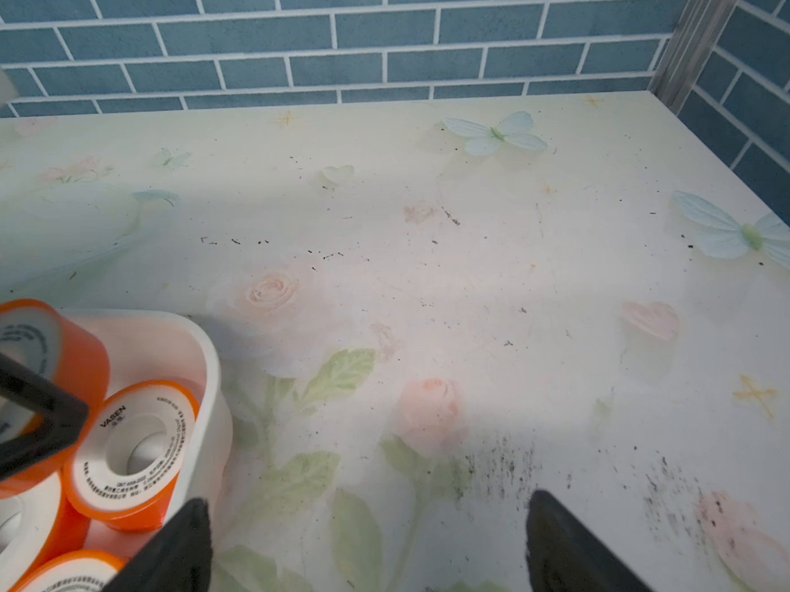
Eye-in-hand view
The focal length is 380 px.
<question>How far left or right of the fingertips is the white-faced orange spool at (123, 466)? Measure in m.</question>
<answer>0.130 meters to the left</answer>
<question>How far left or right of the fingertips is the orange-rimmed spool at (59, 588)? Measure in m.</question>
<answer>0.130 meters to the left</answer>
<question>How much farther forward along the tool axis is the white-faced orange spool at (123, 466) than the fingertips? Measure in m.</question>
<answer>0.085 meters</answer>
